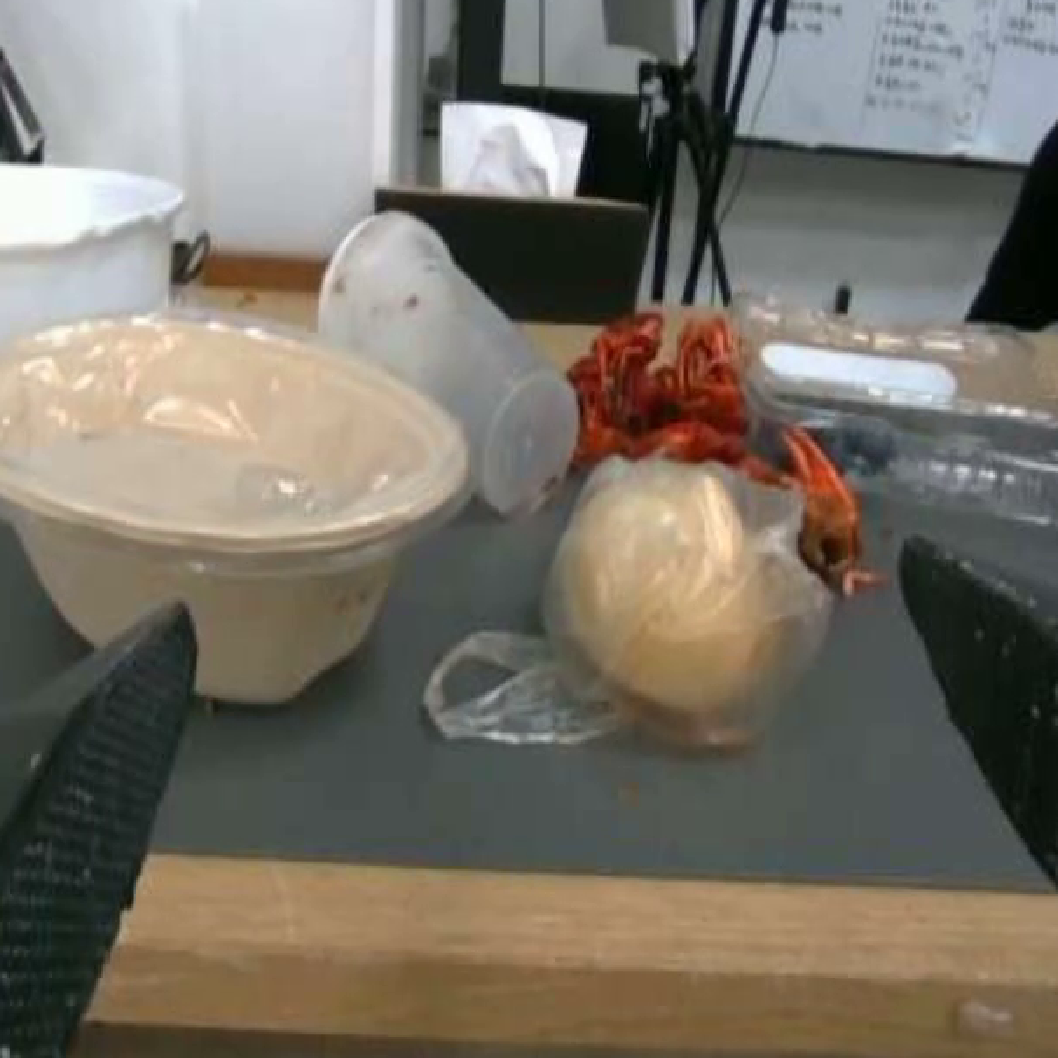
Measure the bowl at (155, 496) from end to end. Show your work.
Actual span ≈ 13.2 cm
Endpoints: (66, 619), (280, 327)
Apparent span = √((280 − 66)² + (619 − 327)²) = 362 px
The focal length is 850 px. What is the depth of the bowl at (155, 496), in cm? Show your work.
Distance from the camera = focal length × actual span / apparent span = 850 × 13.2 / 362 = 31.0 cm
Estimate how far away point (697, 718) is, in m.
0.27
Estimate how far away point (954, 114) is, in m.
2.43
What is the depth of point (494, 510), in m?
0.41
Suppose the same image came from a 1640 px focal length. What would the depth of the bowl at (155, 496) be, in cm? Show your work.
Distance from the camera = focal length × actual span / apparent span = 1640 × 13.2 / 362 = 59.8 cm
